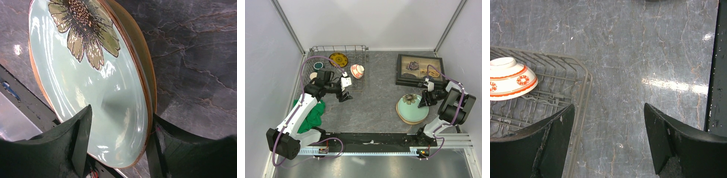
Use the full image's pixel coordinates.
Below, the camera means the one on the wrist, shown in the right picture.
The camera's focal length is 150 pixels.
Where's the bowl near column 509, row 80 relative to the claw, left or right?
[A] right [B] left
[B] left
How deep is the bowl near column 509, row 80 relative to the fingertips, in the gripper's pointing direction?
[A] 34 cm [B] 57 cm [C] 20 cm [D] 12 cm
[D] 12 cm
